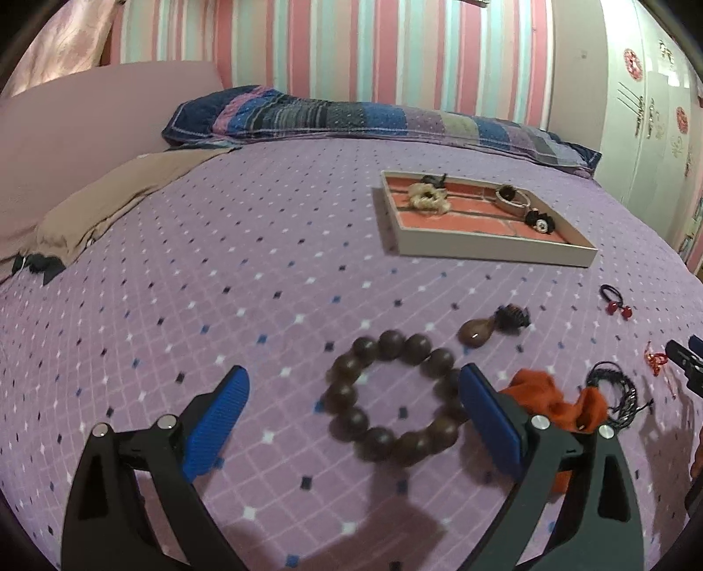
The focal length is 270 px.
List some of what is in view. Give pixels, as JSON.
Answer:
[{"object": "wooden bead bracelet", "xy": [393, 397]}]

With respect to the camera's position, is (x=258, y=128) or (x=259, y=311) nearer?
(x=259, y=311)

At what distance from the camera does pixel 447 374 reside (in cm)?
17.1

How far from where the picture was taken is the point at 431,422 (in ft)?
0.497

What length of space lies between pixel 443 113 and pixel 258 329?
1.212 metres

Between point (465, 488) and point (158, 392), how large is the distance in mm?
216

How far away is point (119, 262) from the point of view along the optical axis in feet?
0.942

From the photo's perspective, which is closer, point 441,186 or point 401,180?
point 441,186

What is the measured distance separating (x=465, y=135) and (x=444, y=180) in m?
0.749

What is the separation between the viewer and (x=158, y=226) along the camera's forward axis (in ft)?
1.220

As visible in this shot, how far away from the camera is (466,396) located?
0.327 feet

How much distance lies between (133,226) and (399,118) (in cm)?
100.6

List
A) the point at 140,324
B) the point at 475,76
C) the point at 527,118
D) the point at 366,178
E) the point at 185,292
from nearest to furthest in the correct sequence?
1. the point at 140,324
2. the point at 185,292
3. the point at 366,178
4. the point at 475,76
5. the point at 527,118

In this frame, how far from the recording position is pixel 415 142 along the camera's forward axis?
0.932m

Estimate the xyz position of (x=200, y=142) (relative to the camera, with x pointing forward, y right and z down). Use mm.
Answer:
(881, -630, -605)

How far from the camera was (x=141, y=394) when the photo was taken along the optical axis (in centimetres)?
14.7

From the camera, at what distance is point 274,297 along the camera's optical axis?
24.2 centimetres

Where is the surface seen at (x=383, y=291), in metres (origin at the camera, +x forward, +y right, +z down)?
(0.252, 0.030, 0.003)
